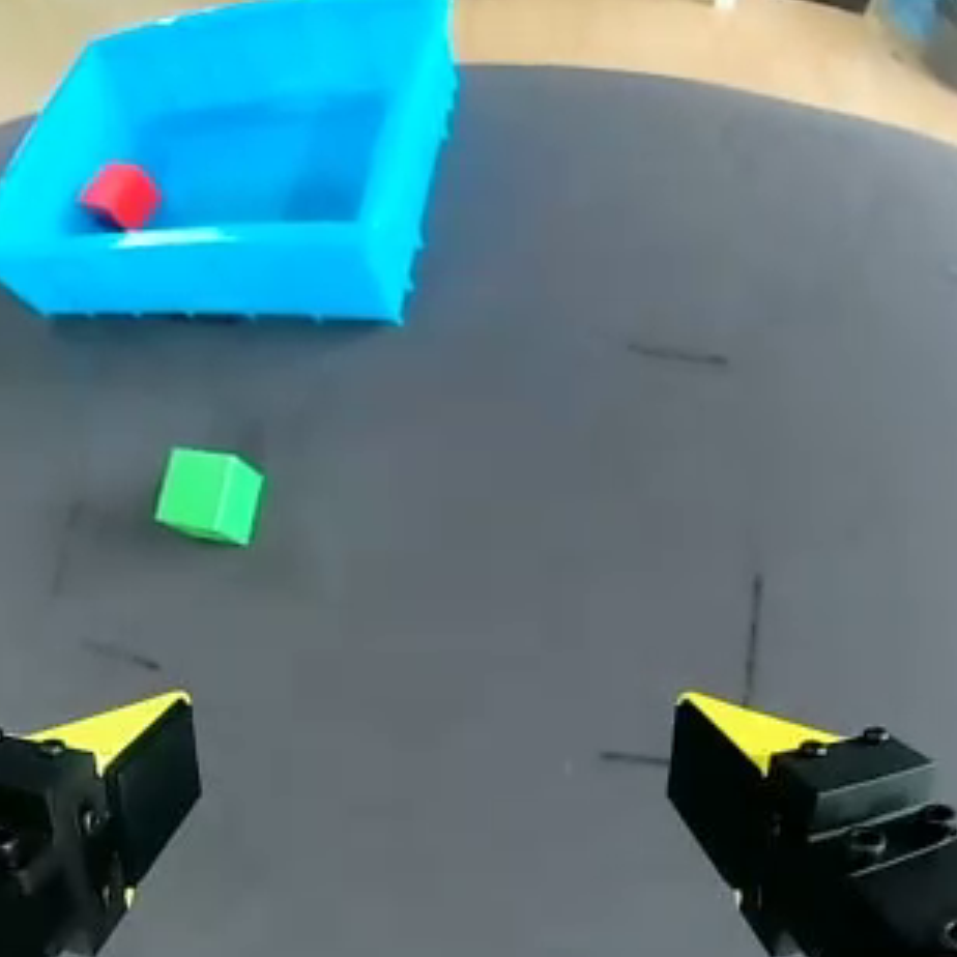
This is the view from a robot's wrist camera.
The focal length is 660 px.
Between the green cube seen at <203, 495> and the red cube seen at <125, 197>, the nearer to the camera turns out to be the green cube.
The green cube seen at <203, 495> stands 2.9 centimetres high.
